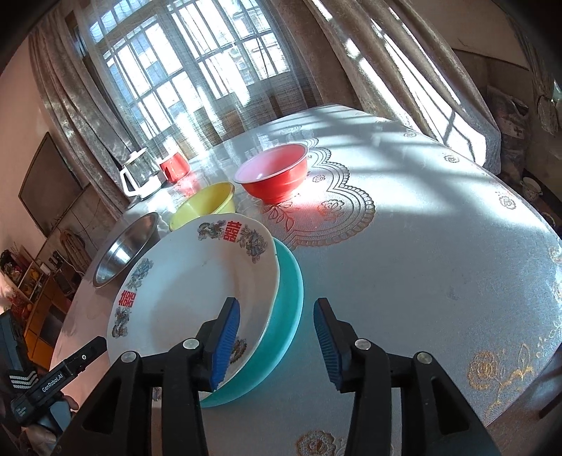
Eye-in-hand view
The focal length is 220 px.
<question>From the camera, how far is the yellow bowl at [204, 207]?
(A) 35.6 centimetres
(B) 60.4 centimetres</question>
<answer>(A)</answer>
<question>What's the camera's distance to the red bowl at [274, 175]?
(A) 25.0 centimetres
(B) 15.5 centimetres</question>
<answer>(A)</answer>
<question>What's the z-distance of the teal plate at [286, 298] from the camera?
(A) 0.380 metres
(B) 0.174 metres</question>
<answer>(B)</answer>
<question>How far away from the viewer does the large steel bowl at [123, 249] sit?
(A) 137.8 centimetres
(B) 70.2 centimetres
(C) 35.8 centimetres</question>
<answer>(C)</answer>
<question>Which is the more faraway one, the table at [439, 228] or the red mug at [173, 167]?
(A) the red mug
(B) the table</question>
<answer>(A)</answer>
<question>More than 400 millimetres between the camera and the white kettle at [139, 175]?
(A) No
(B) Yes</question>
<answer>(B)</answer>
